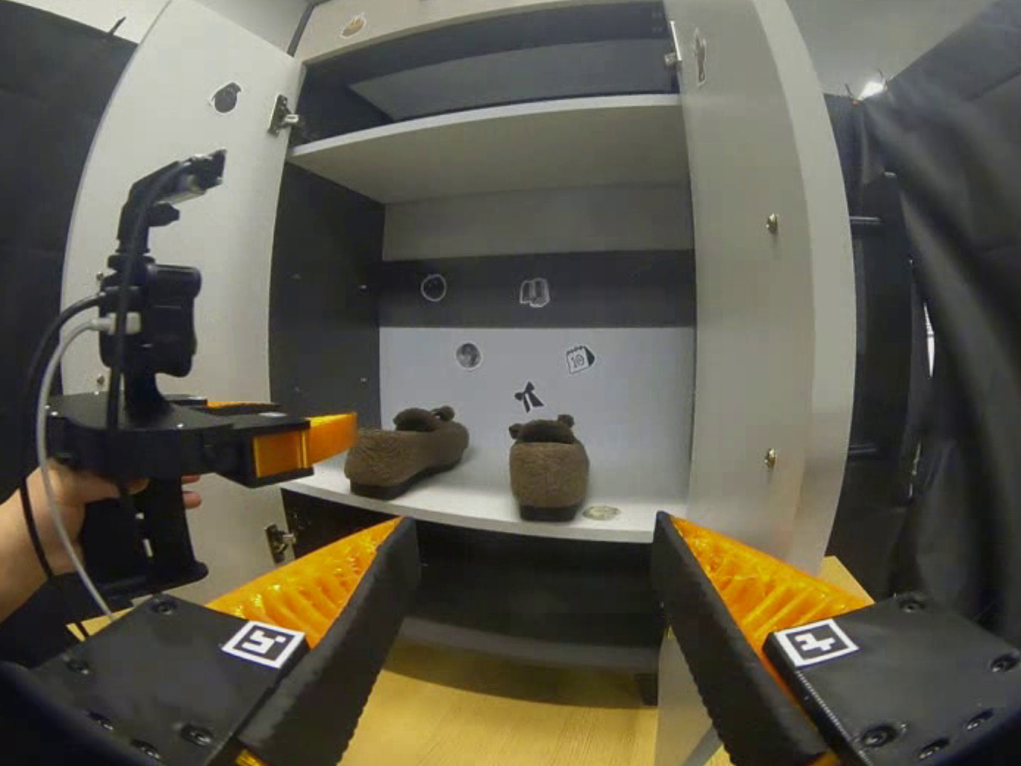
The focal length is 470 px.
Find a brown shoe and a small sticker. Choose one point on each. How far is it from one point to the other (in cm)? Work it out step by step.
Brown shoe: at (550, 453), depth ≈ 42.4 cm
Small sticker: at (818, 640), depth ≈ 5.9 cm
Gap across the image ≈ 7.4 cm
Depth gap = 42.4 - 5.9 = 36.5 cm
Distance = √(gap across the image² + depth gap²) = √(7.4² + 36.5²) = 37.2 cm
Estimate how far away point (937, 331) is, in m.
0.75
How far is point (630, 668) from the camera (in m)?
0.36
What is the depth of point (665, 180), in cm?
66.8
